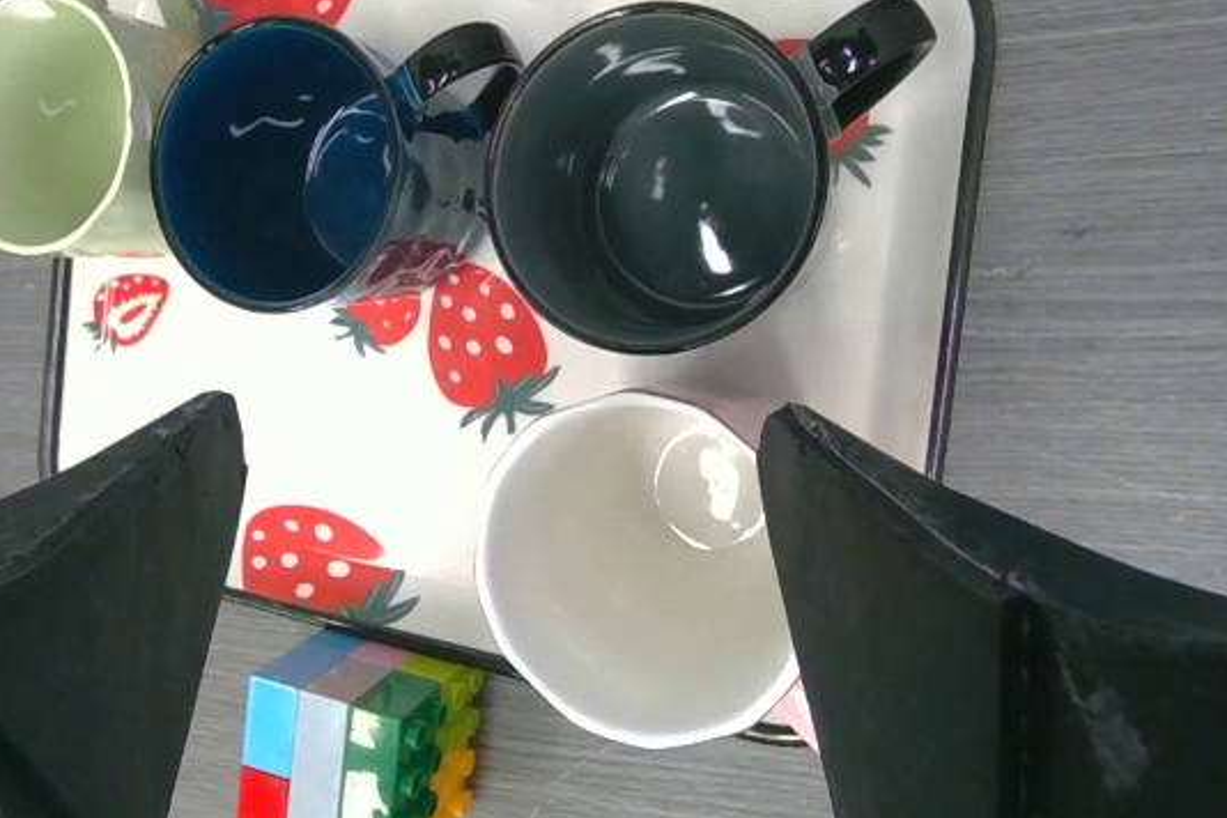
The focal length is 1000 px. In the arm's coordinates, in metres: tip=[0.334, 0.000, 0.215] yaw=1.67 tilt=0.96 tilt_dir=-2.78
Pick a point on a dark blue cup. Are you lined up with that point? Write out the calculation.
Dark blue cup: at (318, 148)
Spot straight below the gripper: (636, 389)
Gap right in the picture ≈ -0.137 m
Gap up in the picture ≈ 0.081 m
Picture right, in the arm's axes = (cos(yaw), sin(yaw)) = (cos(1.67), sin(1.67)) = (-0.099, 0.995)
Picture up, in the arm's axes = (-sin(yaw), cos(yaw)) = (-0.995, -0.099)
Move = gap right × picture right + gap up × picture up = -0.137 × (-0.099, 0.995) + 0.081 × (-0.995, -0.099) = (-0.067, -0.144) m
Target = tip + move = (0.334, 0.000) + (-0.067, -0.144) = (0.267, -0.144) m
Distance to move = √((-0.067)² + (-0.144)²) = 0.159 m
Lined up (within 0.02 m)? 0.159 ≥ 0.02, so no
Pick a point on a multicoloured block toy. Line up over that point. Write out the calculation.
Multicoloured block toy: at (357, 757)
Spot straight below the gripper: (636, 389)
Gap right in the picture ≈ -0.108 m
Gap up in the picture ≈ -0.123 m
Picture right, in the arm's axes = (cos(yaw), sin(yaw)) = (cos(1.67), sin(1.67)) = (-0.099, 0.995)
Picture up, in the arm's axes = (-sin(yaw), cos(yaw)) = (-0.995, -0.099)
Move = gap right × picture right + gap up × picture up = -0.108 × (-0.099, 0.995) + (-0.123) × (-0.995, -0.099) = (0.133, -0.095) m
Target = tip + move = (0.334, 0.000) + (0.133, -0.095) = (0.467, -0.095) m
Distance to move = √(0.133² + (-0.095)²) = 0.163 m
Lined up before moving (within 0.02 m)? 0.163 ≥ 0.02, so no
